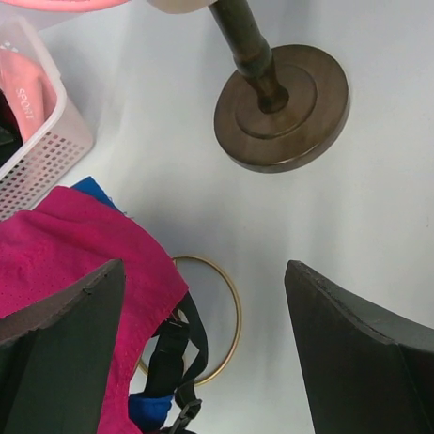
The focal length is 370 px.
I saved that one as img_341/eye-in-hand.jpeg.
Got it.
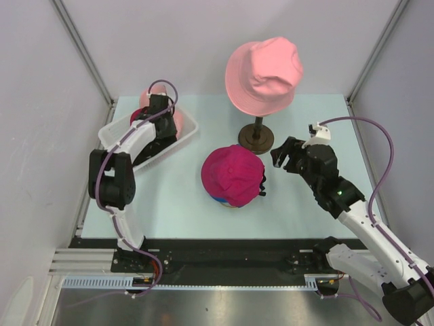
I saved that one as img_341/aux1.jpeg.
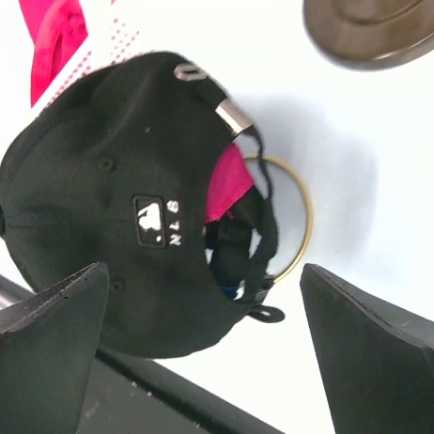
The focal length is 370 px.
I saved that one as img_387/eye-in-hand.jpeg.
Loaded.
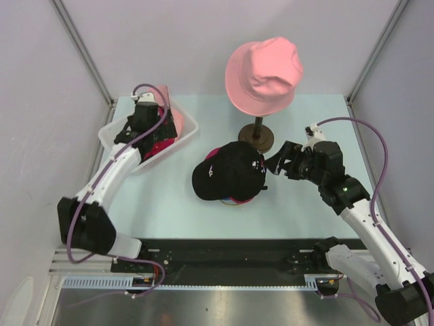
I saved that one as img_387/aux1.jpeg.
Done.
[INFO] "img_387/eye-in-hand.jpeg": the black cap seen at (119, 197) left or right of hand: left
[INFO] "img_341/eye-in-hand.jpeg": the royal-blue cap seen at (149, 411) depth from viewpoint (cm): 22.6
